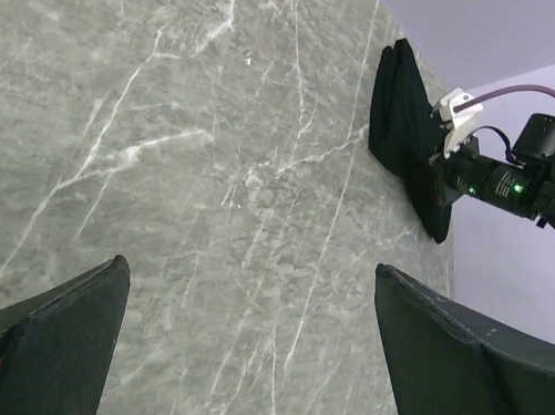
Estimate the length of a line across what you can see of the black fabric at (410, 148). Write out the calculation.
Real size ≈ 33.1 cm
Endpoints: (378, 67), (446, 237)
Size in the image = √((446 − 378)² + (237 − 67)²) = 183 px
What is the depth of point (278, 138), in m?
0.482
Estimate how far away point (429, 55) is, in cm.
86.5
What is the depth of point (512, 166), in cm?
53.5
